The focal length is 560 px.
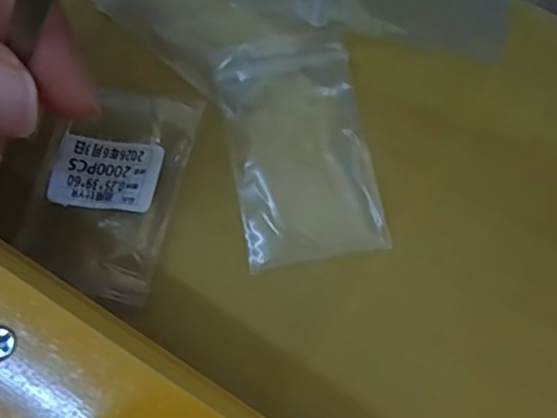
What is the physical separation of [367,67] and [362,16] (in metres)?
0.017

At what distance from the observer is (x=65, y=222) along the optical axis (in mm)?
152

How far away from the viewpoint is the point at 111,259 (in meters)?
0.147

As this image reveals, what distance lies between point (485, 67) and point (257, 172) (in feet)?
0.248

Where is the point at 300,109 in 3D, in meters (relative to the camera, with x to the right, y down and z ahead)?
(0.006, -0.028, 0.158)

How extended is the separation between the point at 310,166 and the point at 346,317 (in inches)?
1.66

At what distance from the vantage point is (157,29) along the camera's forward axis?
170mm

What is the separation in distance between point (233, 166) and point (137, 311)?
0.046 metres

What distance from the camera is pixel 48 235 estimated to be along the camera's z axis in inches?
5.94

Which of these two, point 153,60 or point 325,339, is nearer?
point 325,339

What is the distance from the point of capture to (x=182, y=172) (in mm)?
155

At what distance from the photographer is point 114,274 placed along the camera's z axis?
0.146 metres

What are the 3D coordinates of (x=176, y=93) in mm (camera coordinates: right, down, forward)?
(-30, -34, 164)

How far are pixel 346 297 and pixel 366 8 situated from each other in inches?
3.37

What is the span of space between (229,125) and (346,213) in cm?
4.1

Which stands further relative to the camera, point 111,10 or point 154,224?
point 111,10

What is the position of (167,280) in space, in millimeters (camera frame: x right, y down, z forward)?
(-29, 19, 147)

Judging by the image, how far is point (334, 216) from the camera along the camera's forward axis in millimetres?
153

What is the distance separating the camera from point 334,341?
0.477ft

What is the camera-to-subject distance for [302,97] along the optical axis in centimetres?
15.8
